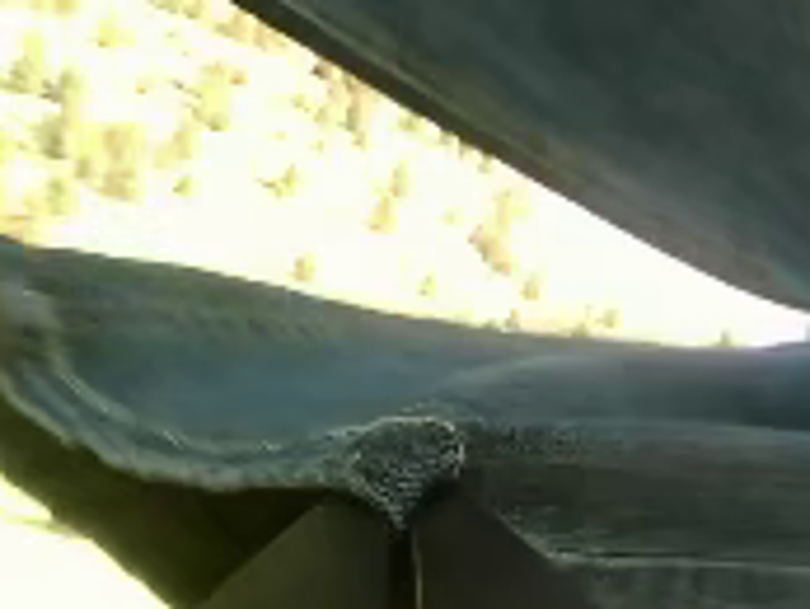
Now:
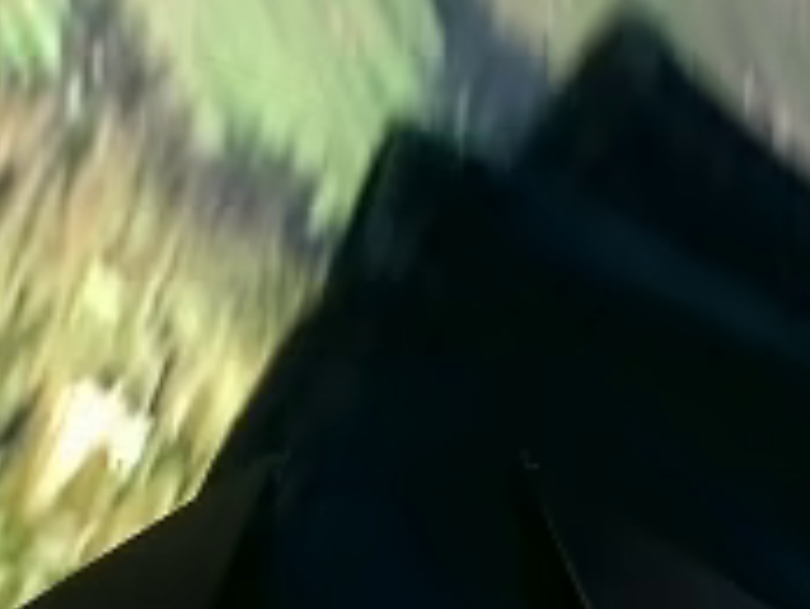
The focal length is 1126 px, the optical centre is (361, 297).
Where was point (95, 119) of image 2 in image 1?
out of view
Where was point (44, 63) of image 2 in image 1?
out of view
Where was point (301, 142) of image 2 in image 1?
out of view
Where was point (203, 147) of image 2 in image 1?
out of view
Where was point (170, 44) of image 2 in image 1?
out of view
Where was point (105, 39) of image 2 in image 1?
out of view
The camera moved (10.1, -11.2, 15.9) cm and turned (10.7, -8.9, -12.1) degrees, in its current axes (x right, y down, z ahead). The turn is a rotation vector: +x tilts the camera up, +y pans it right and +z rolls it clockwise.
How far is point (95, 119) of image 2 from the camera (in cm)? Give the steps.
Same point in image 1: out of view, so can't triangulate
Depth by eye ≈ 33.6 cm
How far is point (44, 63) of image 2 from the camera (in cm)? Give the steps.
Same point in image 1: out of view, so can't triangulate
Depth by eye ≈ 33.3 cm
